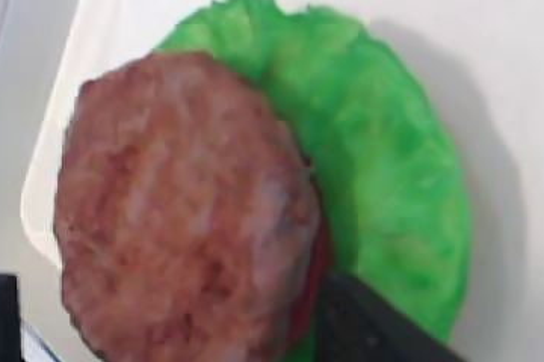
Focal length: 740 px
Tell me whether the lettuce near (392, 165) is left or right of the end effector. Right.
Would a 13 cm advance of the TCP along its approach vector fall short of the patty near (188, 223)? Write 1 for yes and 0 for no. 0
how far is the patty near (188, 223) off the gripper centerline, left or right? Right 0.6 cm.
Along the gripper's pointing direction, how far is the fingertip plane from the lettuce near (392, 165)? 5.1 cm.
